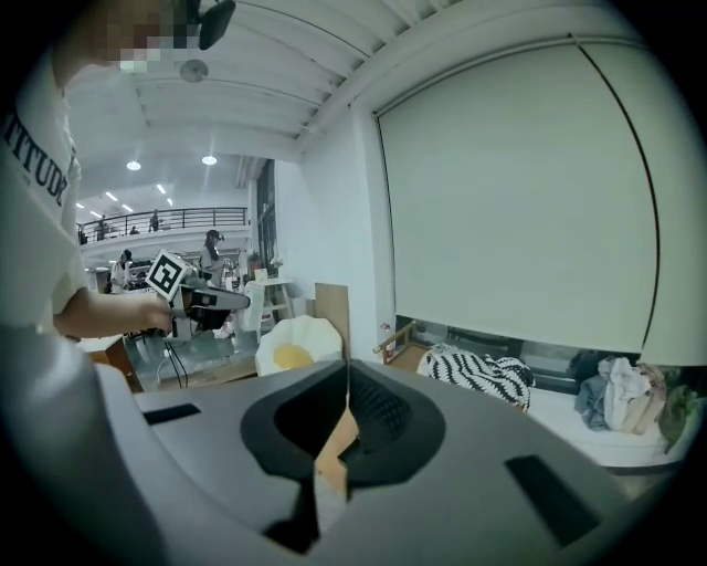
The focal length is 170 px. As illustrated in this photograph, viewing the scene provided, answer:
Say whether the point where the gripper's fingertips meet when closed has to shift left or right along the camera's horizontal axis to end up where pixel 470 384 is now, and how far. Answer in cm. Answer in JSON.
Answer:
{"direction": "right", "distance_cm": 48.2}

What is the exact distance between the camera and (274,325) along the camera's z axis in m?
2.483

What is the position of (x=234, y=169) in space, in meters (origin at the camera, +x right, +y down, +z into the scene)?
(-4.928, -4.960, 5.621)

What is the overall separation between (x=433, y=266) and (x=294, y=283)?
83.39 inches

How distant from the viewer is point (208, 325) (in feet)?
0.905

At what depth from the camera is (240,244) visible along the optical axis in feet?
21.216

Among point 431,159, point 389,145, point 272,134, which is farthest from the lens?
point 272,134

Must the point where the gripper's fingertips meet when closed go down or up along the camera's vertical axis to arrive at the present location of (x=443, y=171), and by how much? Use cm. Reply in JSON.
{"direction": "up", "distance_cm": 78.2}

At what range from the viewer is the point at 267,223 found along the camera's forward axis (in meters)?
4.865

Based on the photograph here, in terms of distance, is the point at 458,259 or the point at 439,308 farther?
the point at 439,308

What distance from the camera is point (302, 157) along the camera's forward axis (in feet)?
6.391

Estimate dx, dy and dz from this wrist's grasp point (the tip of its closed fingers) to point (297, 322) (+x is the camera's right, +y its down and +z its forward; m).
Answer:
(-0.555, 0.395, 1.707)

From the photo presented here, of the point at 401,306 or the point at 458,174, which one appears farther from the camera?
the point at 401,306

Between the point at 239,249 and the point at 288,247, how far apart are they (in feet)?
17.721

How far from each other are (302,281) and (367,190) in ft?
5.231

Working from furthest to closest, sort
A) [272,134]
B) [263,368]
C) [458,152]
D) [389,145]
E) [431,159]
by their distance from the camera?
[272,134] > [263,368] > [389,145] > [431,159] > [458,152]

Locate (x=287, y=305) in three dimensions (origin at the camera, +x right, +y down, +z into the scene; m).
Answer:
(-0.796, 0.307, 2.141)

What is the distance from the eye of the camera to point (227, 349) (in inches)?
69.34

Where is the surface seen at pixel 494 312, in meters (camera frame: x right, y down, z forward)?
(0.865, 0.174, 0.782)

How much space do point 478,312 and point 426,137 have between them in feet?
4.079

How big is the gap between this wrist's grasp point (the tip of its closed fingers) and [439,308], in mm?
1166

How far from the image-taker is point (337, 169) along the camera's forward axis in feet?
4.610

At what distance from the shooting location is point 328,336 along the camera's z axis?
5.348ft

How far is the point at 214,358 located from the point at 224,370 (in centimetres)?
26.5

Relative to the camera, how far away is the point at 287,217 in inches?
100.99

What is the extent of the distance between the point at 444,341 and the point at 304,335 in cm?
148.8

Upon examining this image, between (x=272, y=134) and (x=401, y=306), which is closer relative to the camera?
(x=401, y=306)
